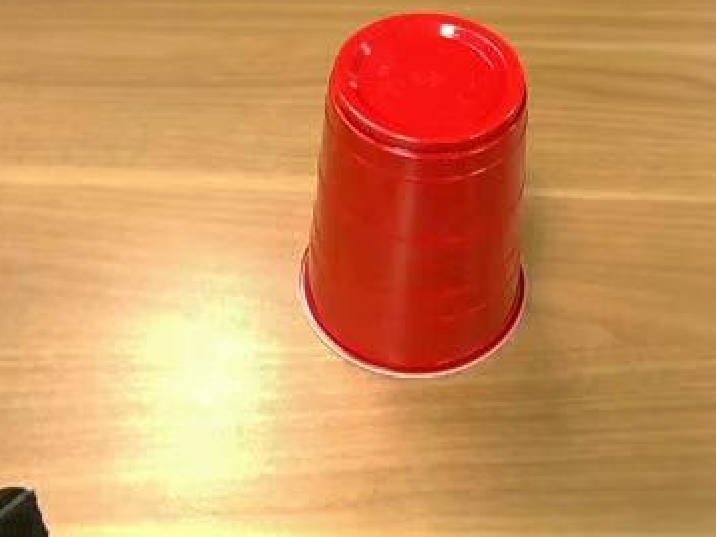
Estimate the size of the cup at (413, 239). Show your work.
Physical size ≈ 13.4 cm
Edges: (413, 15), (413, 374)
Size in the image = 374 - 15 = 359 px
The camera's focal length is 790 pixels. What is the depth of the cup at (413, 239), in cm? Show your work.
Distance from the camera = focal length · physical size / size in the image = 790 · 13.4 / 359 = 29.5 cm
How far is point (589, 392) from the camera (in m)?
0.311
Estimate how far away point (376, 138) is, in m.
0.235
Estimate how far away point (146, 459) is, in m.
0.286
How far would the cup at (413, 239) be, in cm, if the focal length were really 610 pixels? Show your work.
Distance from the camera = focal length · physical size / size in the image = 610 · 13.4 / 359 = 22.8 cm
